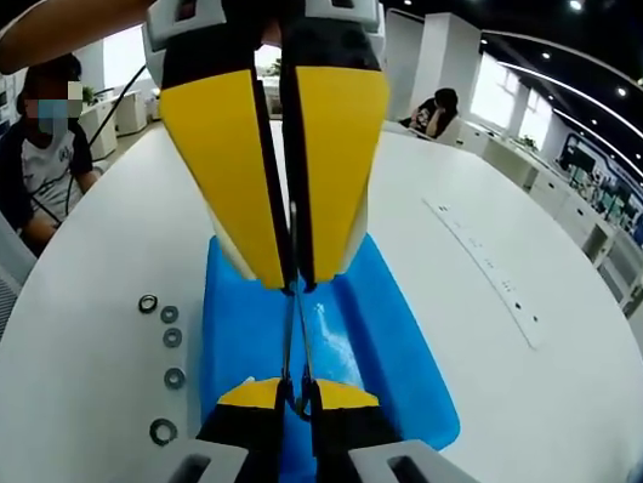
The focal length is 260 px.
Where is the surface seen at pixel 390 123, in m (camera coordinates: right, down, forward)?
(0.631, -1.080, 2.105)

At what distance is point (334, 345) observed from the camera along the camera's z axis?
175mm

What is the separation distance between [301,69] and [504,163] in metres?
3.219

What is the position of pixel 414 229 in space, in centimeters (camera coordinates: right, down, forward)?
(12.2, -1.7, 32.2)

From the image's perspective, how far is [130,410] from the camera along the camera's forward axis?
104mm

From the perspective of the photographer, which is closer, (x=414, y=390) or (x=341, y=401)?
(x=341, y=401)

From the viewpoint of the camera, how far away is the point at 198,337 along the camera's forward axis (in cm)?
16.2

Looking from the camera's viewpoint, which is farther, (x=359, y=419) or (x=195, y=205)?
(x=195, y=205)

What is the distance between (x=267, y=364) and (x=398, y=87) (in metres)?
4.682

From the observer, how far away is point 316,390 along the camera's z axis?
0.287 ft

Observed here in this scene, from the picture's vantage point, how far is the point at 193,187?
1.082 feet

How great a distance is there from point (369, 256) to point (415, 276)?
0.095 m

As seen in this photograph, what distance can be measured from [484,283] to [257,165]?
12.07 inches

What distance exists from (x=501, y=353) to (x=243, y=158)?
0.266m

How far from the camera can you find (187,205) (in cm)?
29.2

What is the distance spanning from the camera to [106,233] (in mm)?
230

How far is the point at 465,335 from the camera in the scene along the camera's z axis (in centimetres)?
19.9

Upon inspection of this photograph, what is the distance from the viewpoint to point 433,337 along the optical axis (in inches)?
7.63

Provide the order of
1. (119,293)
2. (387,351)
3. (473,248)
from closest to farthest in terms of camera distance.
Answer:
(387,351) < (119,293) < (473,248)

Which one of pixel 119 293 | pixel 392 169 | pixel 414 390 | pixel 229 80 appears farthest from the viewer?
pixel 392 169

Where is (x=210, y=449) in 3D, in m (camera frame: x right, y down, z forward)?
(-0.028, 0.054, 0.046)

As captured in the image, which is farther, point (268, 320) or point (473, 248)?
point (473, 248)

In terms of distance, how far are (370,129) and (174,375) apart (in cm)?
17.9
